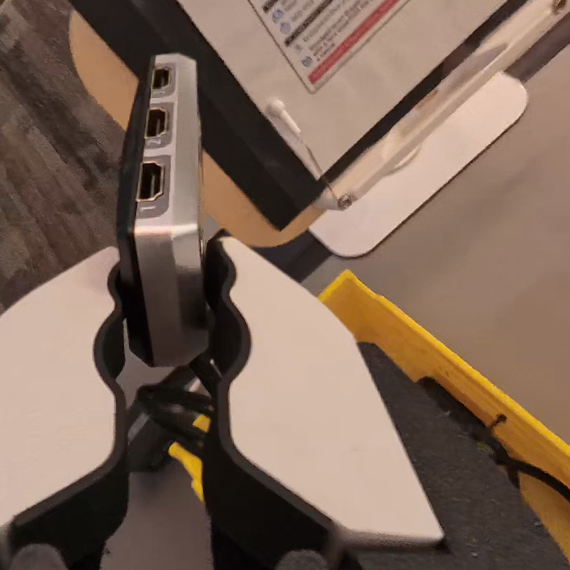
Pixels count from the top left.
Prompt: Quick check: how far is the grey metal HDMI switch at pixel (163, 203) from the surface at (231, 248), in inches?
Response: 0.9 inches

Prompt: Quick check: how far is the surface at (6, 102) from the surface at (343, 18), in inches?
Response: 84.8 inches

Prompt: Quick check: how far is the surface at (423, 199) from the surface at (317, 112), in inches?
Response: 7.7 inches

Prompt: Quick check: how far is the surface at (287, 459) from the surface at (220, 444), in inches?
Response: 0.4 inches

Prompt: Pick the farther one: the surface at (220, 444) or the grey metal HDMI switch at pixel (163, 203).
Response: The grey metal HDMI switch at pixel (163, 203)

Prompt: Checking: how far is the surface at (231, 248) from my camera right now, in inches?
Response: 4.8 inches

